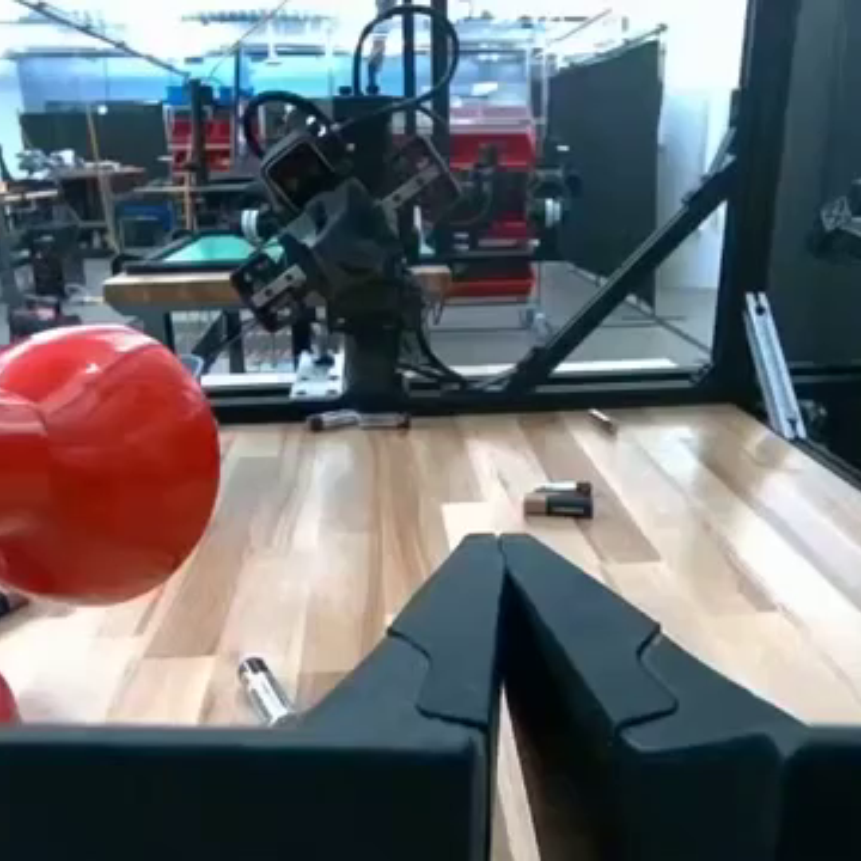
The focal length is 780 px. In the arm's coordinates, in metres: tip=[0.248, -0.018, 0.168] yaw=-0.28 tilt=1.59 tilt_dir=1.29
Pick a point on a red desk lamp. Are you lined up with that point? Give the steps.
Red desk lamp: at (39, 467)
Where the gripper would land, going straight down: below the image
Gap right in the image: about -0.155 m
Gap up in the image: about 0.160 m
Image right, in the arm's axes = (cos(yaw), sin(yaw)) = (cos(-0.28), sin(-0.28)) = (0.961, -0.276)
Image up, in the arm's axes = (-sin(yaw), cos(yaw)) = (0.276, 0.961)
Move = gap right * image right + gap up * image up = -0.155 * (0.961, -0.276) + 0.160 * (0.276, 0.961) = (-0.105, 0.197) m
New position = tip + move = (0.248, -0.018) + (-0.105, 0.197) = (0.143, 0.179) m
Distance to move = sqrt((-0.105)^2 + 0.197^2) = 0.223 m
Lined up (within 0.02 m)? 0.223 >= 0.02, so no
